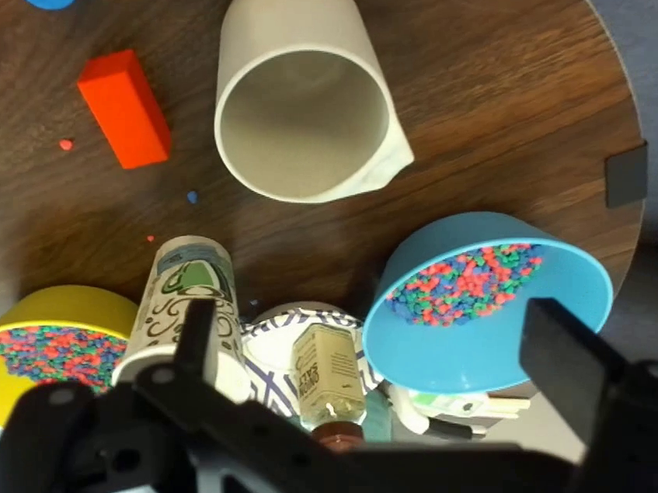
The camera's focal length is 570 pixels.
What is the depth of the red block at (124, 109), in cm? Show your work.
Actual size ≈ 6.5 cm
Endpoints: (100, 57), (149, 163)
Apparent size = √((149 - 100)² + (163 - 57)²) = 117 px
Distance from the camera = focal length × actual size / apparent size = 570 × 6.5 / 117 = 31.7 cm
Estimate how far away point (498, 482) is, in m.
0.089
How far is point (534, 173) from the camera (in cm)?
39.4
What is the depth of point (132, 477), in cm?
11.5
